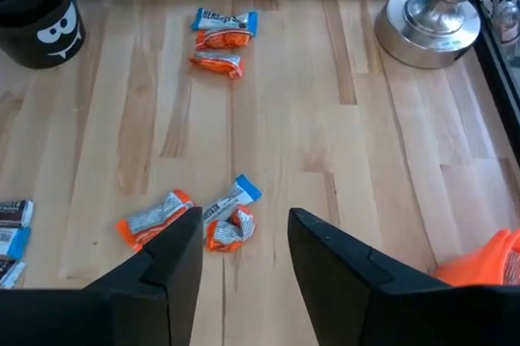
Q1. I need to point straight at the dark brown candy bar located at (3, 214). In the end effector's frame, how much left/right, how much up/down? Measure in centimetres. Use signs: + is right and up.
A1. [-25.3, -10.8]

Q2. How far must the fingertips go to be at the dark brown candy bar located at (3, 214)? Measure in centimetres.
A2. 34.5

